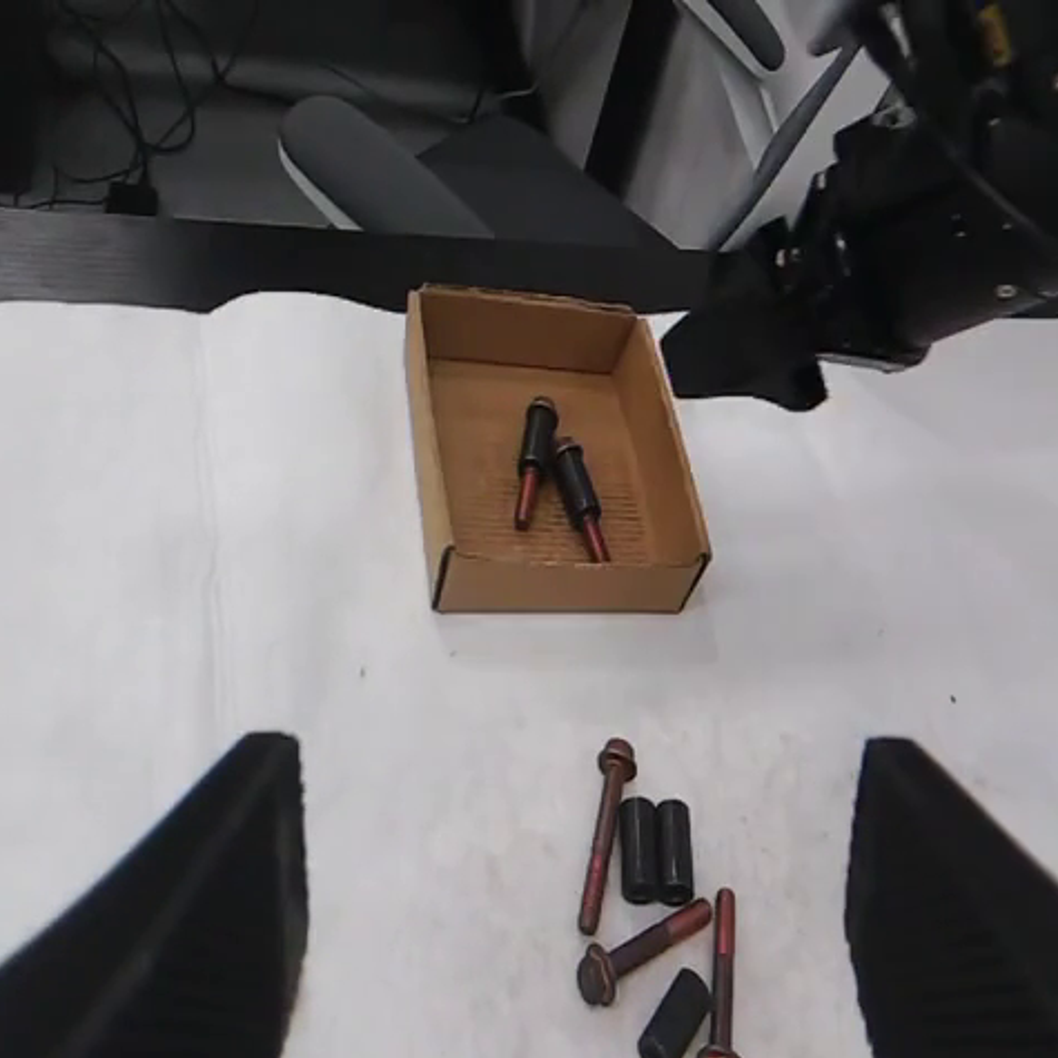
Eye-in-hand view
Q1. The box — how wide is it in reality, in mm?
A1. approximately 129 millimetres

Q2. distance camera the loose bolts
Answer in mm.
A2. approximately 425 millimetres

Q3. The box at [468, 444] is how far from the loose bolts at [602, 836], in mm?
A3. approximately 199 millimetres

